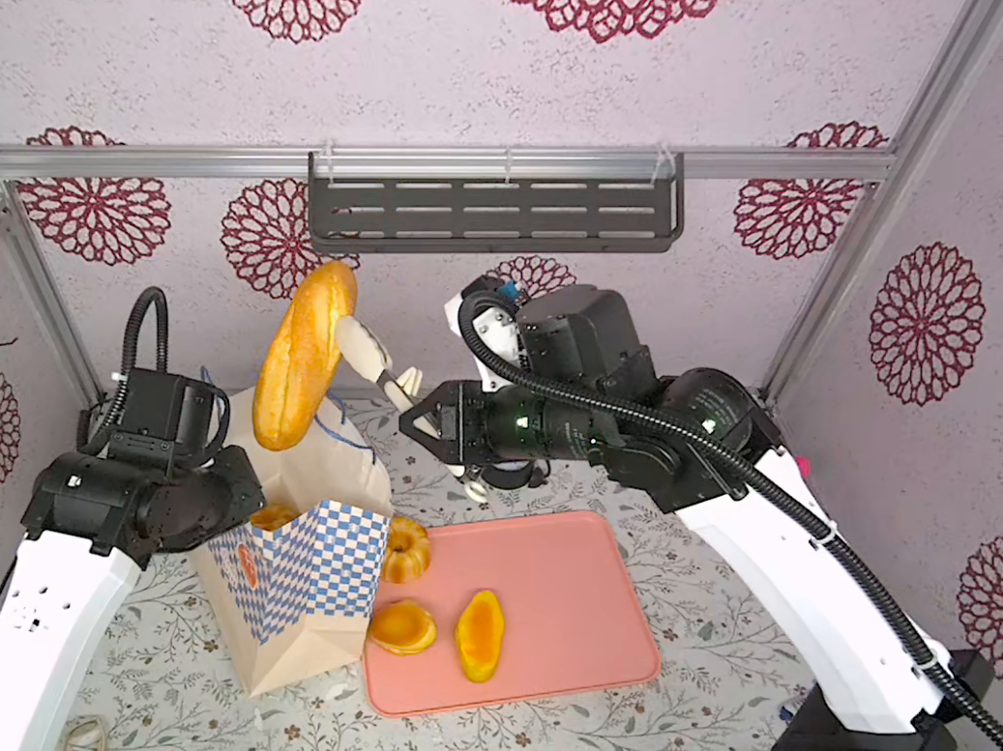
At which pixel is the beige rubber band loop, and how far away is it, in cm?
(68, 731), 85.7 cm
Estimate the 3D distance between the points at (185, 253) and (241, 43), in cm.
31.9
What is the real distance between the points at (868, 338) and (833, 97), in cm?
34.5
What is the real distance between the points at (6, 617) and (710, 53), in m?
0.94
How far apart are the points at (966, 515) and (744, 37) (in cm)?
63.1
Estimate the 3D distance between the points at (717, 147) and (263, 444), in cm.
71.6
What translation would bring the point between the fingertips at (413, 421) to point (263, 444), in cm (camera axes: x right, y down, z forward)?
-15.2, 1.7, 9.3
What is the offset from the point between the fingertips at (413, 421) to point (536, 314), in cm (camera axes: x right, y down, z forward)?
7.6, -5.8, -18.1
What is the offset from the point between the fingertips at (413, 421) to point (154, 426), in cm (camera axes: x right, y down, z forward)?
-19.2, 1.0, -11.3
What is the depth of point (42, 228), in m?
1.04
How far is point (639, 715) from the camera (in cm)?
88.8
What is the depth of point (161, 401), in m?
0.53
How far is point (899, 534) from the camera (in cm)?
98.3
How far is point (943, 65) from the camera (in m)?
0.85
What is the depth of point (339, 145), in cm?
94.4
